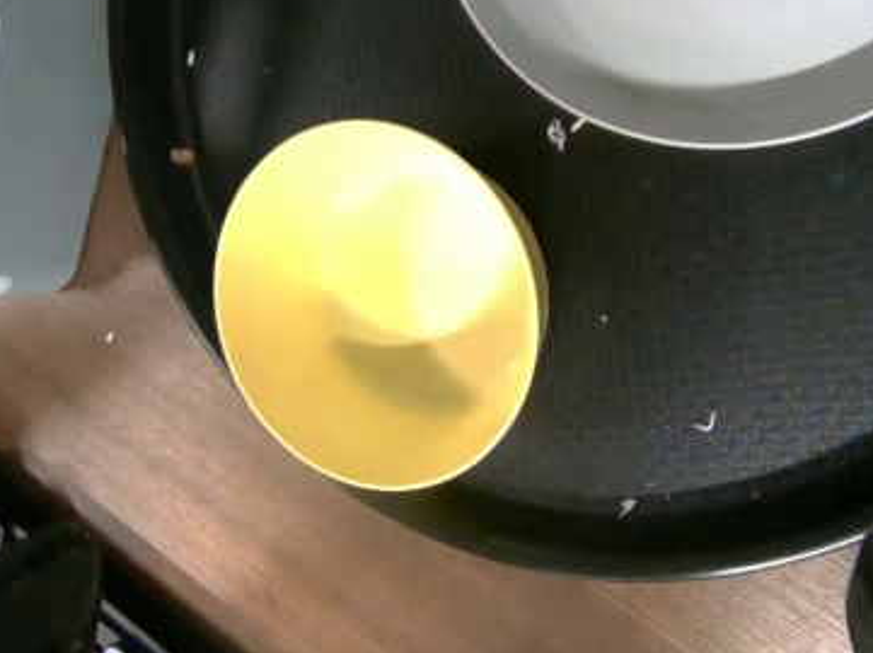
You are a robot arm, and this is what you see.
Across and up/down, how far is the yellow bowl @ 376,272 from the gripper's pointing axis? 1 inch left, 2 inches down
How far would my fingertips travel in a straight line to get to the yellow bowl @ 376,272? 8 inches
